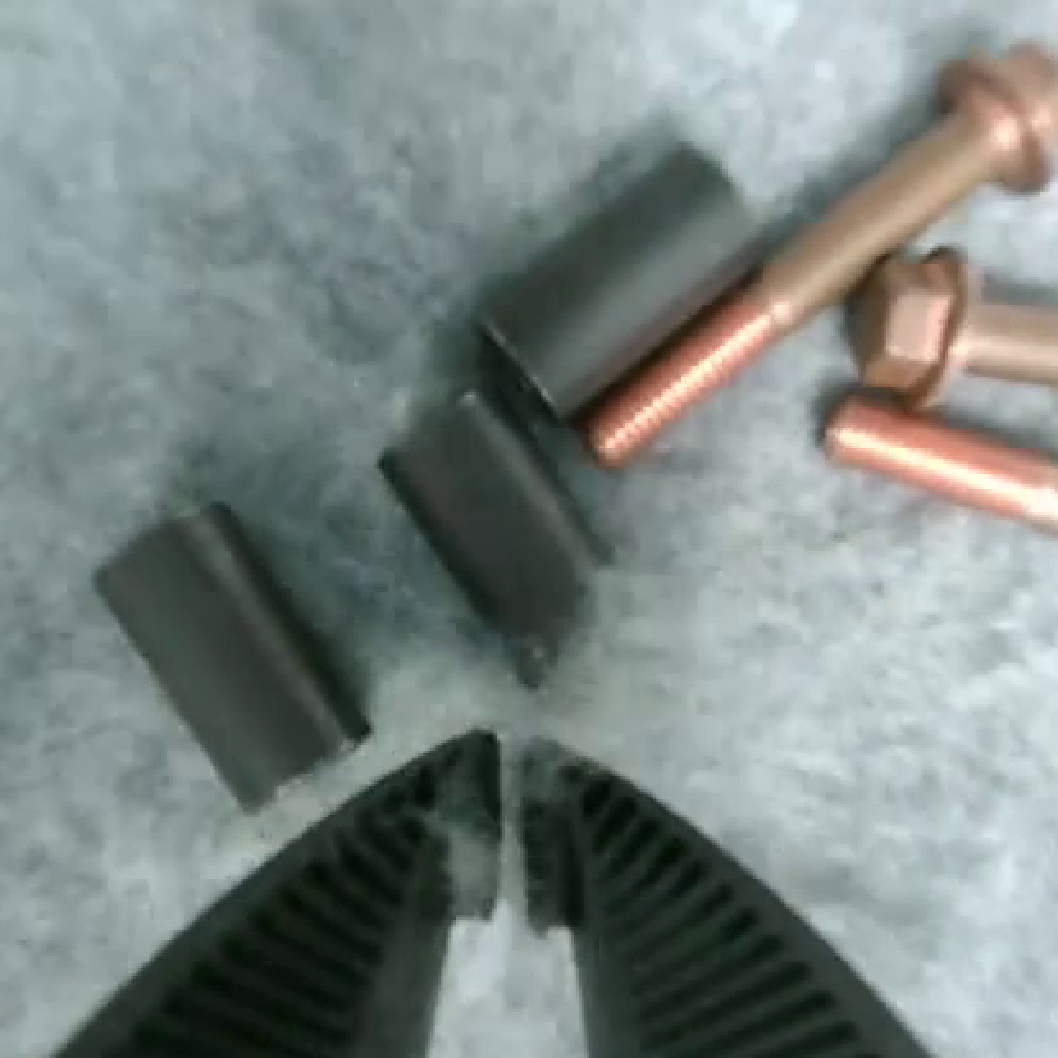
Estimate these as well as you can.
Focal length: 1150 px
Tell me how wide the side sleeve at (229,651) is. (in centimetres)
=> I'd say 1.9 cm.
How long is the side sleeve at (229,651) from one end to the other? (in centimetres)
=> My estimate is 3.4 cm.
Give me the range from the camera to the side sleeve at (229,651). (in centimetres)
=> Its depth is about 13.5 cm.
